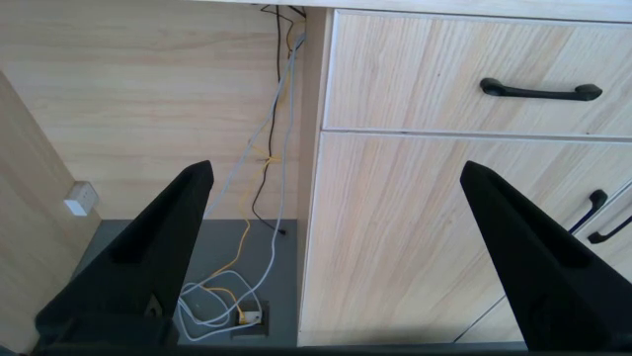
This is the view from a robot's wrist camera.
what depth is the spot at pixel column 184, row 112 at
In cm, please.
90.4
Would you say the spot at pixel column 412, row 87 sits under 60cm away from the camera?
Yes.
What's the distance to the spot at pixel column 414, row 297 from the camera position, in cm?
67.7
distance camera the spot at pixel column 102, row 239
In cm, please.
116.5
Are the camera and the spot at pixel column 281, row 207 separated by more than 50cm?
Yes.
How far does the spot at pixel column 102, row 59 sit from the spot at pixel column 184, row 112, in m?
0.213
